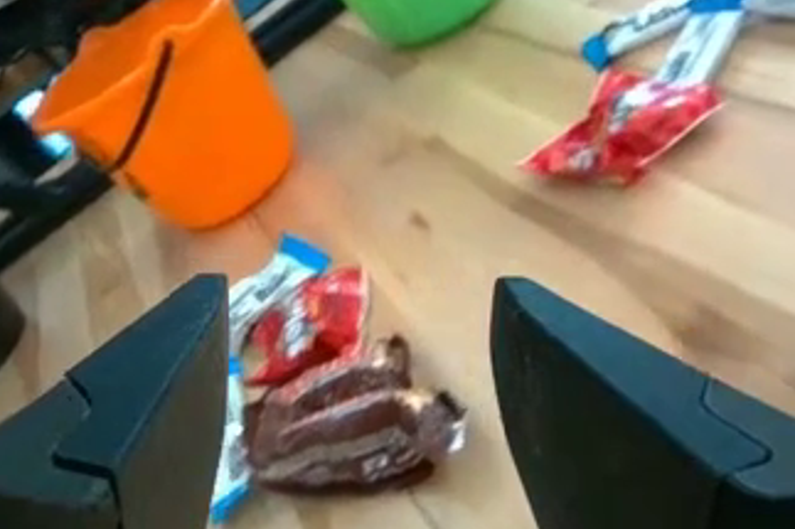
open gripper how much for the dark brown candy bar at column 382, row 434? Approximately 3.5 cm
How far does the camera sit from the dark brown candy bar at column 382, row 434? Approximately 31.1 cm
